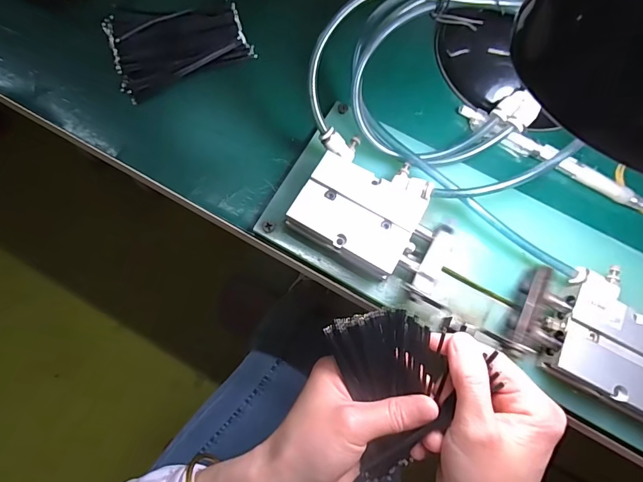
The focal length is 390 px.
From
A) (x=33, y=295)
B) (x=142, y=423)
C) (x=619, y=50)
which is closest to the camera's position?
(x=619, y=50)

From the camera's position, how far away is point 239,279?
3.268 feet

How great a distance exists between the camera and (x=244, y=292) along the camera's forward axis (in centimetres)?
99.5

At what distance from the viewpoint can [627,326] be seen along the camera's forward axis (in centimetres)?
24.3

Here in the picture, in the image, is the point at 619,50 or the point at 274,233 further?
the point at 274,233

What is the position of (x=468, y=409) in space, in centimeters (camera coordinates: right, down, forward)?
(7.6, 8.8, 21.3)

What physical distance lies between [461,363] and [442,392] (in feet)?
0.08

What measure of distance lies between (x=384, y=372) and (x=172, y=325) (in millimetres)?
825

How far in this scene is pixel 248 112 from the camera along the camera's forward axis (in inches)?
11.50

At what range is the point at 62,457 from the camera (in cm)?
81.5

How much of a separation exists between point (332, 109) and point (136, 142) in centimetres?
14.6

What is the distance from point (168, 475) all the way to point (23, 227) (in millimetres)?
1167

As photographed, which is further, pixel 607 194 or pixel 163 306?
pixel 163 306

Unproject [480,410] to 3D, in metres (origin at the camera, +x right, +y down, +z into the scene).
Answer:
(0.082, 0.088, 0.210)

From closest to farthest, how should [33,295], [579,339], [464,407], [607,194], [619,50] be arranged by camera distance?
[619,50], [464,407], [579,339], [607,194], [33,295]

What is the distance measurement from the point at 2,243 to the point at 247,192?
121.3 cm

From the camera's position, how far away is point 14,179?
1088 mm

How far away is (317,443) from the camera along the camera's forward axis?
0.22 metres

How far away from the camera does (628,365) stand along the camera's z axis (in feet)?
0.78

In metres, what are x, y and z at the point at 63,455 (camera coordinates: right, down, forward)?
(-0.552, 0.458, 0.816)

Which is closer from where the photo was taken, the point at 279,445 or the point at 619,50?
the point at 619,50

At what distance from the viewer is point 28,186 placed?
1088mm

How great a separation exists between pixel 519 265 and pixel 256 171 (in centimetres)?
19.0
